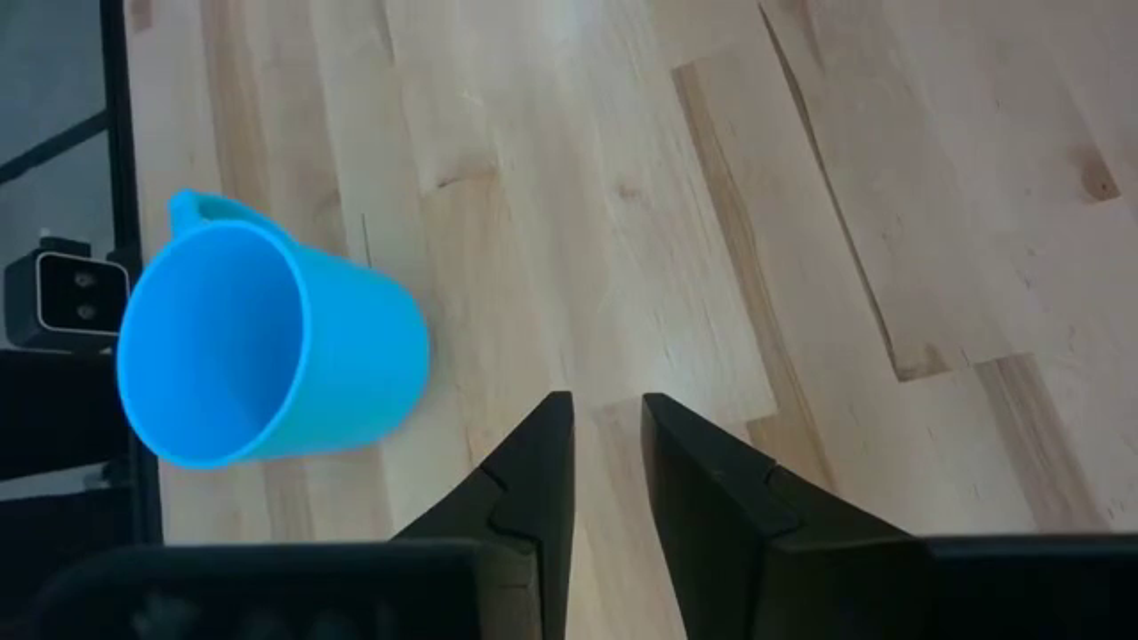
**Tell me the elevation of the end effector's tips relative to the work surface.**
13.0cm.

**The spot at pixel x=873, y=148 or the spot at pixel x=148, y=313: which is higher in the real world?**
The spot at pixel x=148, y=313.

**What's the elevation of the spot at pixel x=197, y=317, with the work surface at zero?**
6.8cm.

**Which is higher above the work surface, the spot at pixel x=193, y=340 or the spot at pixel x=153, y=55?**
The spot at pixel x=193, y=340.

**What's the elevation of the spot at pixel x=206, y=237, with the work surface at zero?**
8.8cm.

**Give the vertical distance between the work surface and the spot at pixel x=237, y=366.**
4.7cm.

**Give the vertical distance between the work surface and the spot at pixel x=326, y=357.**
8.0cm.

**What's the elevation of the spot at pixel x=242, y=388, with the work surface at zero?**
4.5cm.

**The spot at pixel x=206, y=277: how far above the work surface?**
7.4cm.

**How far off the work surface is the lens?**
23.9cm.

